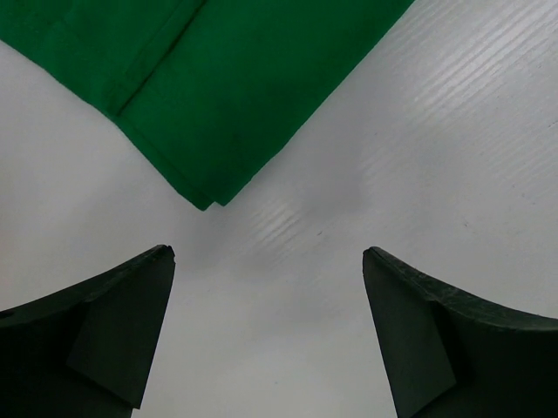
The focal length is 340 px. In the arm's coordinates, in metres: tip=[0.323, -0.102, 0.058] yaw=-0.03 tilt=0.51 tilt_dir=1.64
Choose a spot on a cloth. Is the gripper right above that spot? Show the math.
Cloth: pixel (210, 83)
Going straight down, the gripper lands at: (275, 213)
Error right in the picture ≈ -0.029 m
Error up in the picture ≈ 0.068 m
Picture right, in the arm's axes = (cos(yaw), sin(yaw)) = (cos(-0.03), sin(-0.03)) = (1.000, -0.030)
Picture up, in the arm's axes = (-sin(yaw), cos(yaw)) = (0.030, 1.000)
Move = error right × picture right + error up × picture up = -0.029 × (1.000, -0.030) + 0.068 × (0.030, 1.000) = (-0.027, 0.069) m
Goal = tip + move = (0.323, -0.102) + (-0.027, 0.069) = (0.296, -0.033) m
Length of the move = √((-0.027)² + 0.069²) = 0.074 m
Lined up (within 0.02 m)? 0.074 ≥ 0.02, so no
